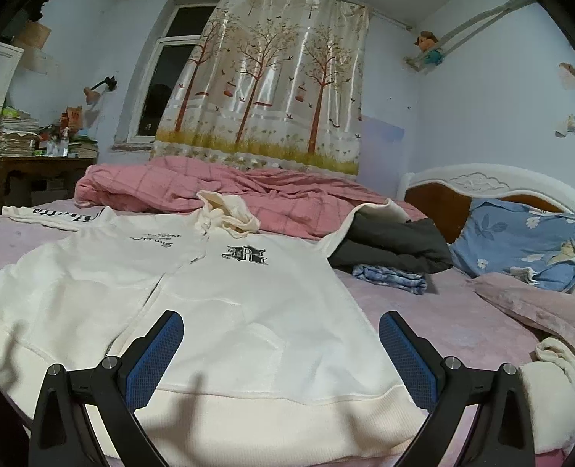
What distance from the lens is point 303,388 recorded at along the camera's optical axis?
164 millimetres

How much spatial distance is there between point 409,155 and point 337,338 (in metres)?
1.79

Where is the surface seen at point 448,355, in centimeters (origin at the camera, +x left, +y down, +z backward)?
(-23.3, 17.1, -24.2)

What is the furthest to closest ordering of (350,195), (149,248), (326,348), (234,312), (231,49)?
(231,49), (350,195), (149,248), (234,312), (326,348)

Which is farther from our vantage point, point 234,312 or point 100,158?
point 100,158

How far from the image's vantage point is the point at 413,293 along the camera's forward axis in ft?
1.62

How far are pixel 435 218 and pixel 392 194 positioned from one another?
0.49 metres

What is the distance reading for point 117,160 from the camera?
53.64 inches

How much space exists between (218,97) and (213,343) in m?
1.55

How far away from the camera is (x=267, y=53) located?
1330 millimetres

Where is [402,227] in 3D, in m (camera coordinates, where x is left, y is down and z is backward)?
(-0.287, -0.018, -0.537)

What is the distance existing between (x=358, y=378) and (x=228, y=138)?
1.53m

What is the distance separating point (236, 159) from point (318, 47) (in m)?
1.02

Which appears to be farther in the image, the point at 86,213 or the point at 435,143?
the point at 435,143

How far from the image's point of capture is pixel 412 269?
0.49 m

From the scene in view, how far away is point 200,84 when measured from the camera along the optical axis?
1.20m

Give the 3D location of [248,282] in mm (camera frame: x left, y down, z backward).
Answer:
(67, 83, -391)

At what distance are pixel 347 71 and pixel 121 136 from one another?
1785 millimetres

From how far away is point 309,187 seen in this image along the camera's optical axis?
1052 millimetres

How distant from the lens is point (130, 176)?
74.0 centimetres

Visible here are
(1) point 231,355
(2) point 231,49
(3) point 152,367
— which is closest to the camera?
(3) point 152,367

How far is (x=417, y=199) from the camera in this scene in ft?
4.60

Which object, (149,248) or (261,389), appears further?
(149,248)
